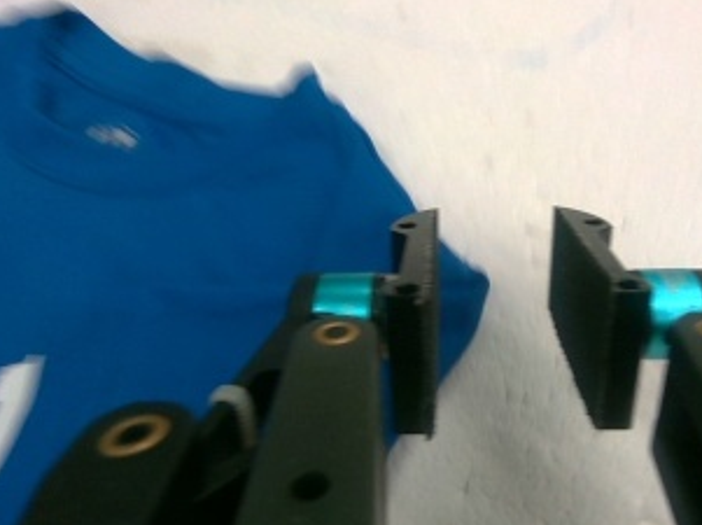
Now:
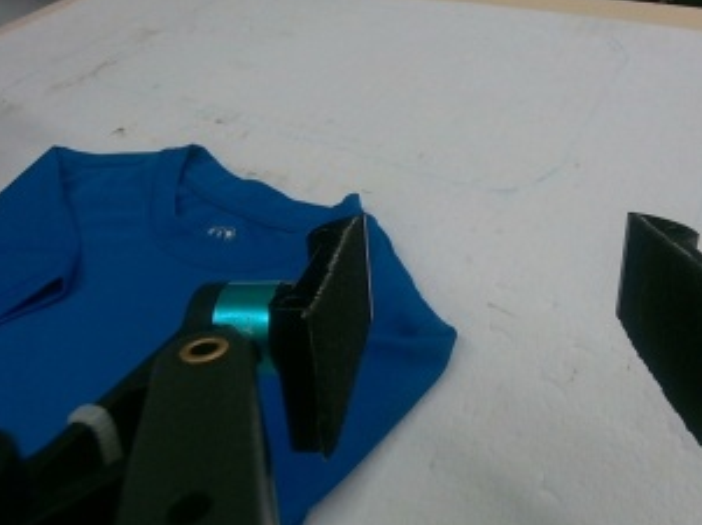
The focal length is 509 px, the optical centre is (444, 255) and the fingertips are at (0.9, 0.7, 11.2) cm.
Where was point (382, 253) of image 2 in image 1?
[361, 160]
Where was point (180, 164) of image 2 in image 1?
[50, 40]
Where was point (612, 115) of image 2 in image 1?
out of view
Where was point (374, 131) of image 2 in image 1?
out of view
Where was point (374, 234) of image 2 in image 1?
[348, 132]
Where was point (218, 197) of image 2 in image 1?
[106, 84]
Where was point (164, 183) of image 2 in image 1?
[25, 69]
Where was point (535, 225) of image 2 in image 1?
[581, 108]
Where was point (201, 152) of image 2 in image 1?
[80, 22]
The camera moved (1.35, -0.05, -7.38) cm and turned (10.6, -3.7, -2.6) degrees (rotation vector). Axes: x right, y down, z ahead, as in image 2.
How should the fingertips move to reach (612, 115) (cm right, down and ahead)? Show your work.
In image 1: out of view, so can't triangulate
Estimated depth ≈ 29.2 cm
Right of the camera = (x - centre x) × depth / focal length = (612 - 444) × 29.2 / 509 = 9.6 cm
Down from the camera = (y - centre y) × depth / focal length = (115 - 255) × 29.2 / 509 = -8.0 cm
Offset = (right, down, depth) - fingertips = (9.6, -8.0, 29.2) - (0.9, 0.7, 11.2) = (8.7, -8.7, 18.0) cm
Between the fingers? no
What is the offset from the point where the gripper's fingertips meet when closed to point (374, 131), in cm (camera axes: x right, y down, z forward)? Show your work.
In image 1: out of view, so can't triangulate
Estimated depth ≈ 31.1 cm
Right of the camera = (x - centre x) × depth / focal length = (374 - 444) × 31.1 / 509 = -4.3 cm
Down from the camera = (y - centre y) × depth / focal length = (131 - 255) × 31.1 / 509 = -7.6 cm
Offset = (right, down, depth) - fingertips = (-4.3, -7.6, 31.1) - (0.9, 0.7, 11.2) = (-5.2, -8.3, 19.9) cm
Between the fingers? no
